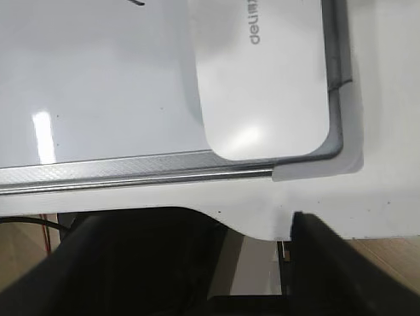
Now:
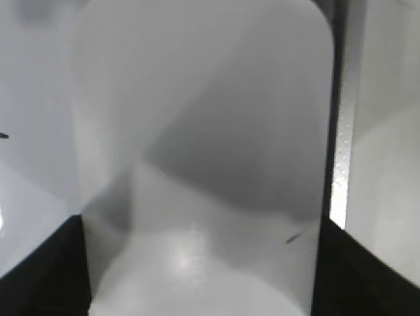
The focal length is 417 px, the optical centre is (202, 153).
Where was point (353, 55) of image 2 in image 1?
out of view
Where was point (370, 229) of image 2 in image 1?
[374, 46]
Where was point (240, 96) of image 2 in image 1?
out of view
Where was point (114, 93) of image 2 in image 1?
out of view
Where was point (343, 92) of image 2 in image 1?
out of view
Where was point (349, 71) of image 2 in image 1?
out of view
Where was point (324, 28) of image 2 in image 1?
out of view
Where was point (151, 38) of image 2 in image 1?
out of view
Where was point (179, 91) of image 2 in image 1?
out of view
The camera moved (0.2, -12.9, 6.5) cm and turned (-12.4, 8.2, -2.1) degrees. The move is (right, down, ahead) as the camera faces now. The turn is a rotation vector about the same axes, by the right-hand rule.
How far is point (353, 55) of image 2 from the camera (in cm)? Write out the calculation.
In image 1: out of view, so can't triangulate
Depth by eye: about 12.8 cm
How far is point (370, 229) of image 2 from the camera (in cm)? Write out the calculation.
In image 1: (374, 46)
Lens distortion: small
Without the rotation = (374, 46) rotated by (12.4, -8.2, 2.1) degrees = (324, -44)
Disparity in y = -44 - 229 = -273 px
Pixels from centre = -44 - 153 = -197 px
Depth = (focal length * move down - pixels from centre * move ahead) / disparity = (417 * (-12.9) - (-197) * 6.5) / (-273) = (-5379.3 - (-1280.5)) / (-273) = -4098.8 / (-273) = 15.0 cm
